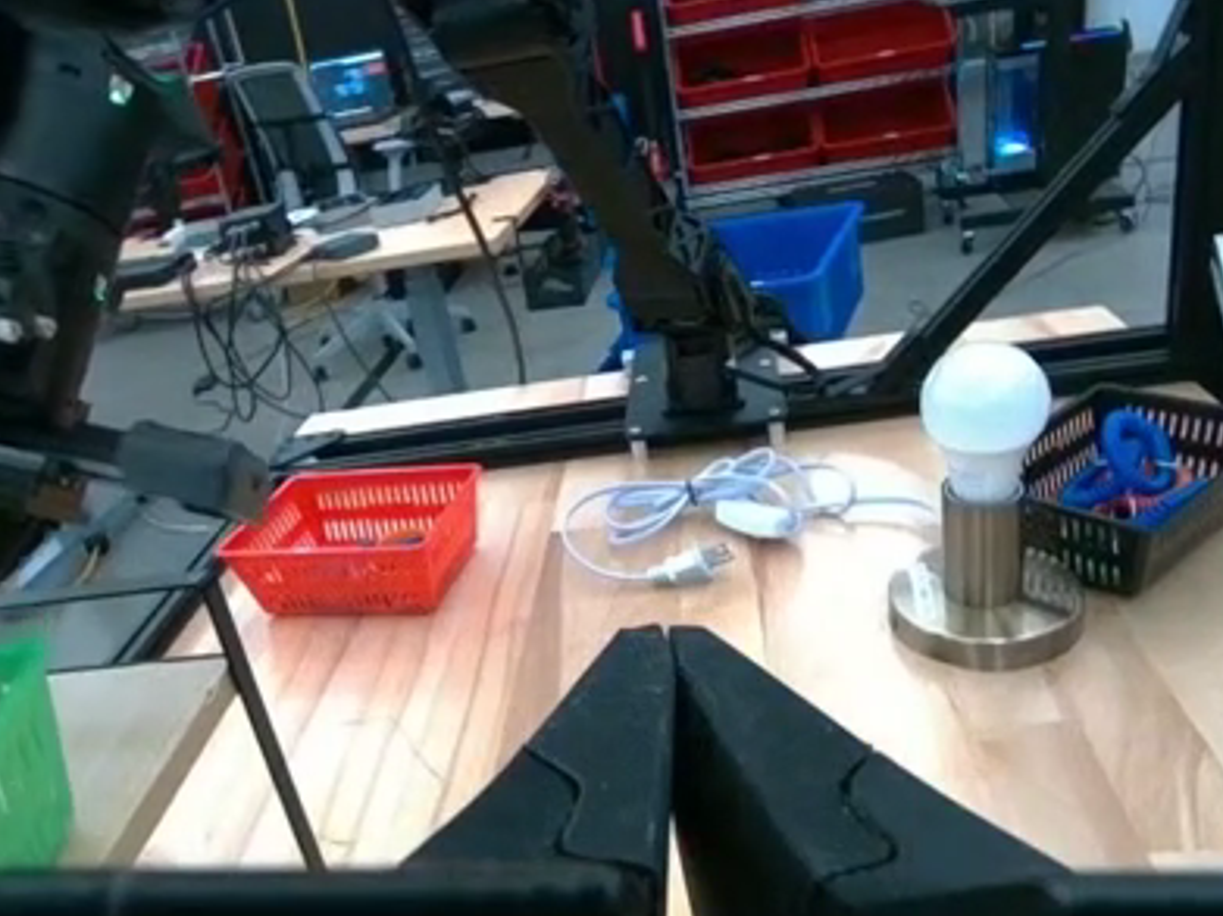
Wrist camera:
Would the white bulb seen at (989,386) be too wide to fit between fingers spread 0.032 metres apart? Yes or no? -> Yes.
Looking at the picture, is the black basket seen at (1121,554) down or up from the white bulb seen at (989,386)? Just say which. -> down
